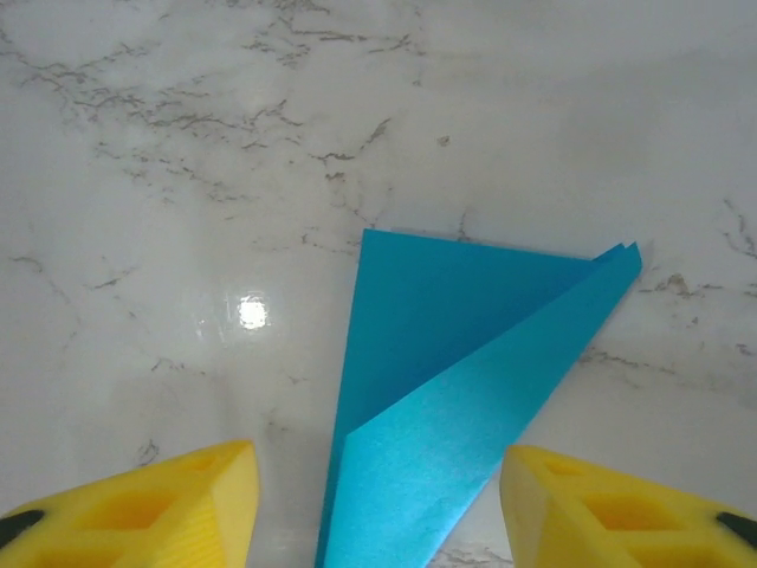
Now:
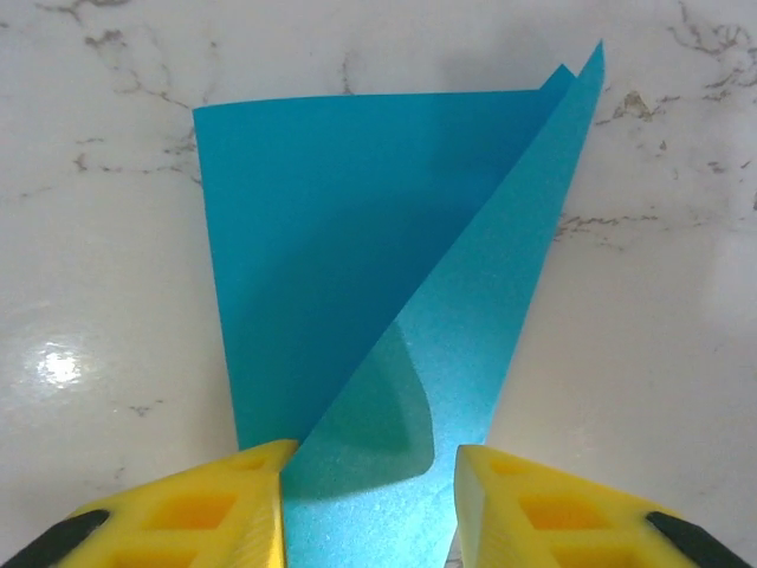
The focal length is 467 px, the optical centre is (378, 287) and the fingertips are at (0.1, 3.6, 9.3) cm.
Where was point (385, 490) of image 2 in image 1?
[406, 479]
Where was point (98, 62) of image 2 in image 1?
[328, 187]
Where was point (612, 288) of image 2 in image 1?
[620, 412]
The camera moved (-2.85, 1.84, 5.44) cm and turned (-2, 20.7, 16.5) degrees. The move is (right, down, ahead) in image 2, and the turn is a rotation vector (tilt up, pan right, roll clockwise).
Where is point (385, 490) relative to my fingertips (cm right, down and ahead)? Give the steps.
In image 1: (406, 479)
Lens distortion: small
Without the rotation = (406, 479) rotated by (2, -20.7, -16.5) degrees = (289, 473)
Shift in x = 289 − 385 = -96 px
Pixels from centre = 289 − 378 = -89 px
Depth = (focal length × move right − pixels from centre × move ahead) ÷ shift = (467 × (-2.85) − (-89) × 5.44) ÷ (-96) = (-1330.95 − (-484.16)) ÷ (-96) = -846.79 ÷ (-96) = 8.8 cm
Right of the camera = (x − centre x) × depth ÷ focal length = (385 − 378) × 8.8 ÷ 467 = 0.1 cm
Down from the camera = (y − centre y) × depth ÷ focal length = (490 − 287) × 8.8 ÷ 467 = 3.8 cm
Offset = (right, down, depth) − fingertips = (0.1, 3.8, 8.8) − (0.1, 3.6, 9.3) = (0.0, 0.2, -0.5) cm
Between the fingers? yes
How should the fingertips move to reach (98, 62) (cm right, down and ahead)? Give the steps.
In image 1: (328, 187)
Lens distortion: small
Without the rotation = (328, 187) rotated by (2, -20.7, -16.5) degrees = (109, 203)
Shift in y = 203 − 62 = 141 px
Pixels from centre = 203 − 287 = -84 px
Depth = (focal length × move down − pixels from centre × move ahead) ÷ shift = (467 × 1.84 − (-84) × 5.44) ÷ 141 = (859.28 − (-456.96)) ÷ 141 = 1316.24 ÷ 141 = 9.3 cm
Right of the camera = (x − centre x) × depth ÷ focal length = (98 − 378) × 9.3 ÷ 467 = -5.6 cm
Down from the camera = (y − centre y) × depth ÷ focal length = (62 − 287) × 9.3 ÷ 467 = -4.5 cm
Offset = (right, down, depth) − fingertips = (-5.6, -4.5, 9.3) − (0.1, 3.6, 9.3) = (-5.7, -8.1, 0.0) cm
Between the fingers? no
